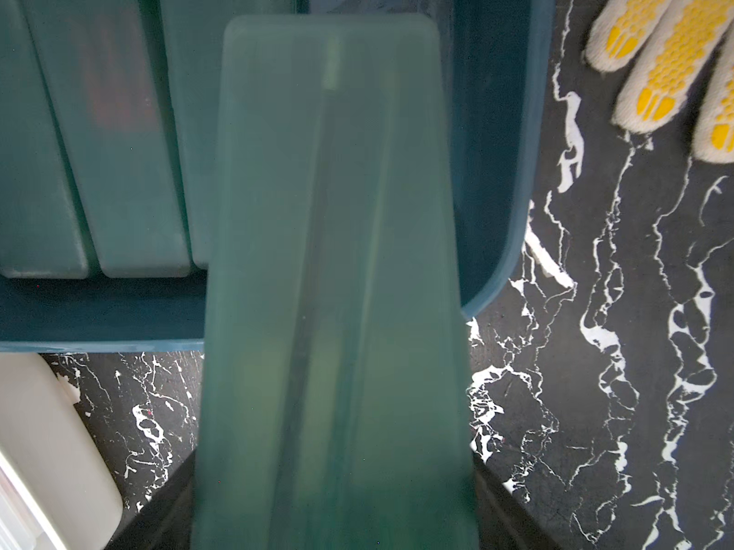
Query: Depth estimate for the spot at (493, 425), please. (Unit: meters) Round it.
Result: approx. 0.26 meters
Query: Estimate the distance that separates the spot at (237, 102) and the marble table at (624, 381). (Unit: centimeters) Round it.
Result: approx. 30 centimeters
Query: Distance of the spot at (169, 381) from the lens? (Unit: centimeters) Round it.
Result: approx. 26 centimeters
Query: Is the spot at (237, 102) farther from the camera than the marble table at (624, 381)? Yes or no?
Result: no
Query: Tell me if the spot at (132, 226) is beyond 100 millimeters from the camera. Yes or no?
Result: yes
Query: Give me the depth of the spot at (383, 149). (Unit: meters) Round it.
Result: approx. 0.08 meters
